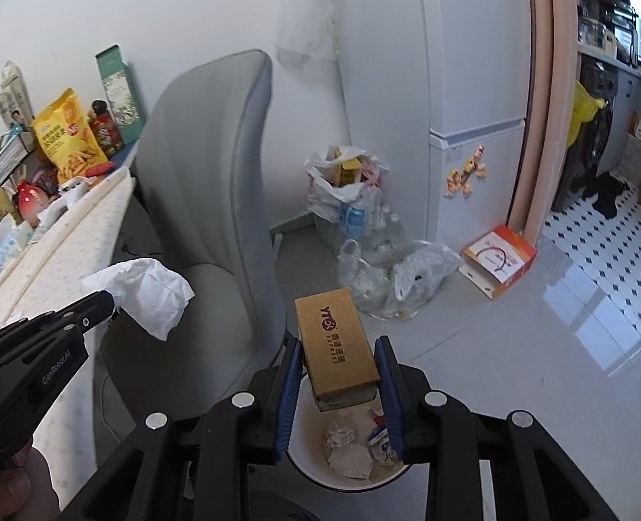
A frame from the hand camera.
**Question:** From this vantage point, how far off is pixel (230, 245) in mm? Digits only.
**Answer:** 409

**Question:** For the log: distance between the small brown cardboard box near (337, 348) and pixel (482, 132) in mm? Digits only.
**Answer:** 876

